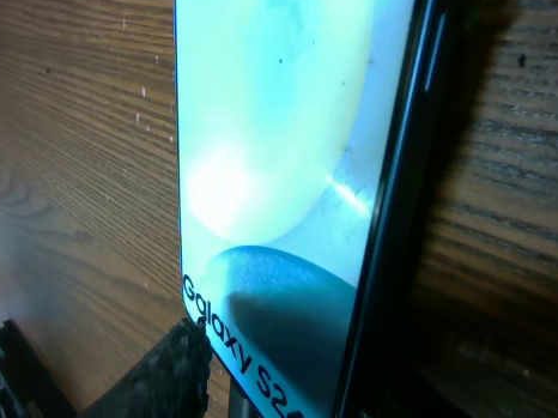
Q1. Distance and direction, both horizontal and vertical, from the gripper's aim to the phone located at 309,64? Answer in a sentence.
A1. Getting the TCP in line with the phone takes 5 millimeters to the right and 65 millimeters up.

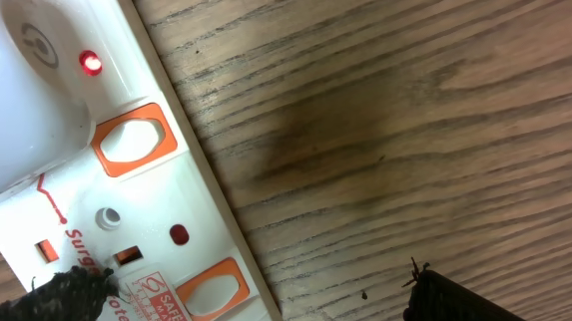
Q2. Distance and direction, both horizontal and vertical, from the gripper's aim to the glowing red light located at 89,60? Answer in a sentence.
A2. Getting the TCP in line with the glowing red light located at 89,60 takes 45 millimeters to the left and 62 millimeters up.

